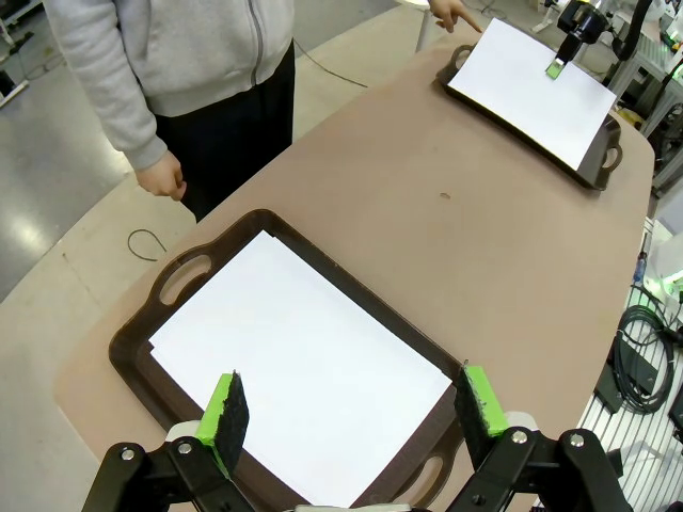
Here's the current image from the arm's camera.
Next: the spot at <195, 193> or the spot at <365, 221>, which is closer to the camera?
the spot at <365, 221>
Length of the straight line joining the spot at <619, 186> and the spot at <294, 290>?
67.4 cm
Which is the far one, the spot at <441, 403> or the spot at <619, 186>?
the spot at <619, 186>
I wonder if the spot at <463, 81> is further away from the camera than the spot at <93, 222>.
nope
How far is the spot at <294, 290> from me, looking through this camera?
48.2 cm
